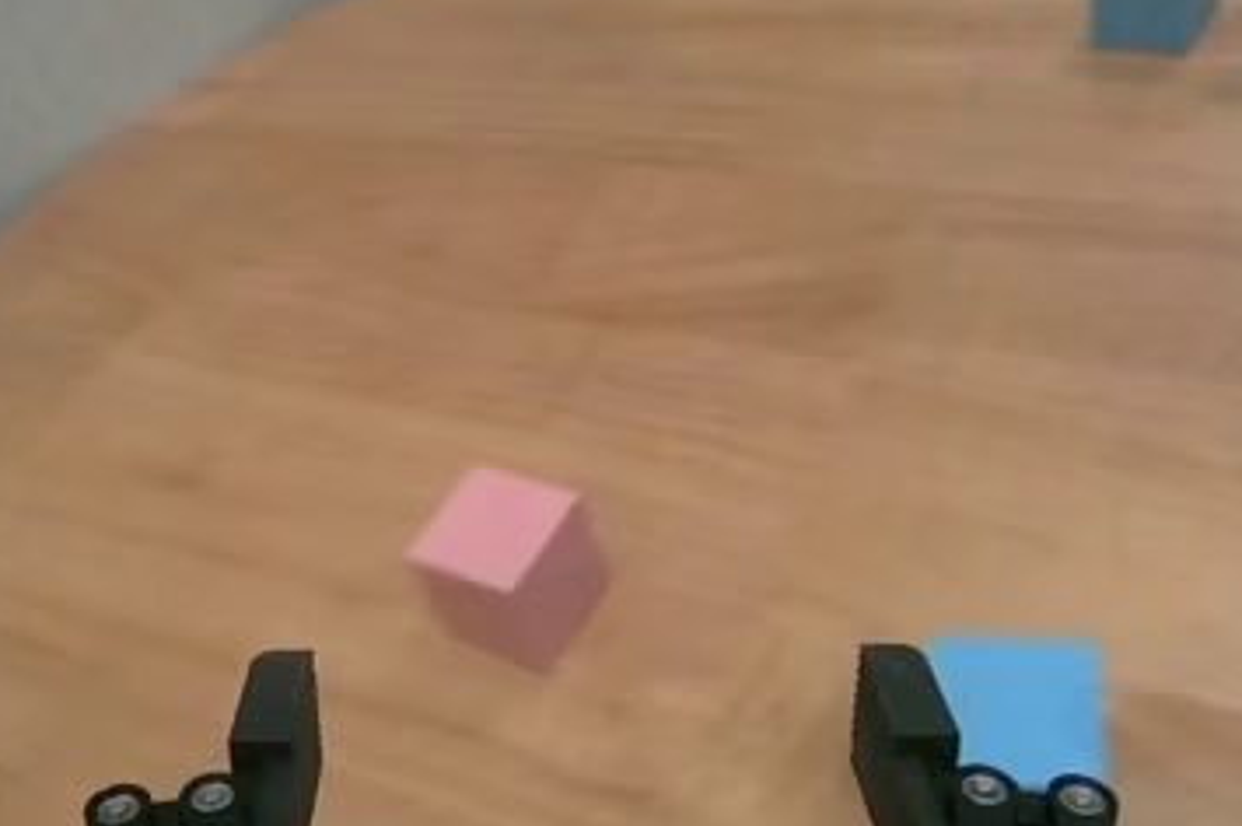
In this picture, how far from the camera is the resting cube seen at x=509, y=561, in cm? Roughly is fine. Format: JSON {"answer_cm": 30}
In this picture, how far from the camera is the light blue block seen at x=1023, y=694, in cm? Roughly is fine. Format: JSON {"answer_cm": 24}
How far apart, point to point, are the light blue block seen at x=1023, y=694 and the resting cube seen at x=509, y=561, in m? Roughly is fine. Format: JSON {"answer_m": 0.11}
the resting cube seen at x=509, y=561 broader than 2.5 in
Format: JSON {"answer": false}
